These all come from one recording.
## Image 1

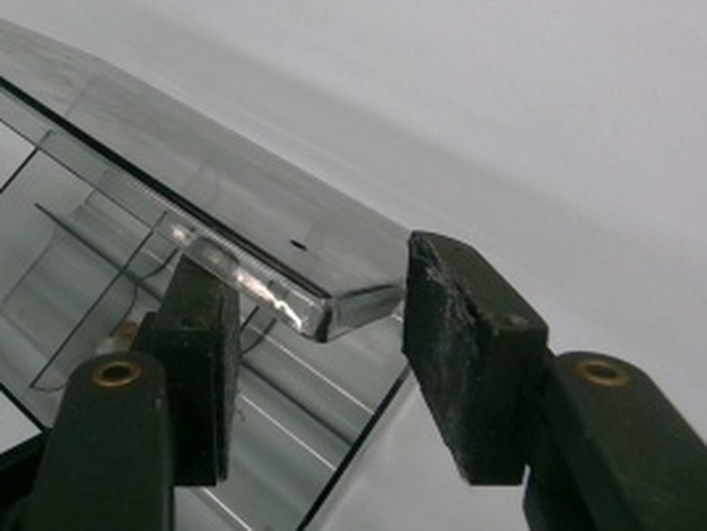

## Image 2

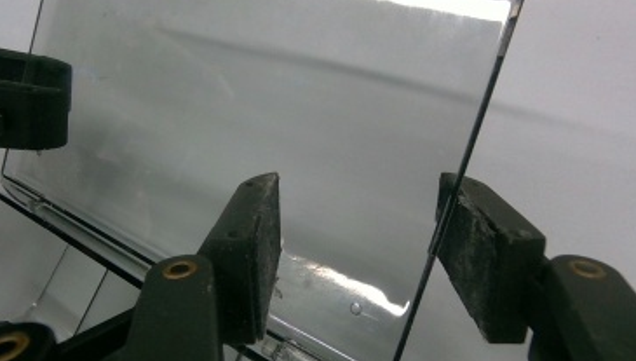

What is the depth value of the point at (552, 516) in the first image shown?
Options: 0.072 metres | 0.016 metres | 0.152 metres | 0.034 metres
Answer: 0.072 metres
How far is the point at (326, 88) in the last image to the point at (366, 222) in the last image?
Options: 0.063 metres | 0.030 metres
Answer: 0.063 metres
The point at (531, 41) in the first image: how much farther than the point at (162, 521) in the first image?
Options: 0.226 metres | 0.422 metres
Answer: 0.226 metres
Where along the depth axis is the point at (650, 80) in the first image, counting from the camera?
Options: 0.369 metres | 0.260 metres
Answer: 0.260 metres
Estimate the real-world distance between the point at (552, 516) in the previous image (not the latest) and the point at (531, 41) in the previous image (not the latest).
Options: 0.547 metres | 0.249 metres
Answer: 0.249 metres
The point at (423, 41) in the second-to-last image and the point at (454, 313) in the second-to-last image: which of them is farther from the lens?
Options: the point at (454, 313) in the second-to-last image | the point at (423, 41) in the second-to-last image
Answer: the point at (423, 41) in the second-to-last image
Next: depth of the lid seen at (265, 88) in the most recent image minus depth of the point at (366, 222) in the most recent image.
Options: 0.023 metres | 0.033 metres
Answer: 0.033 metres
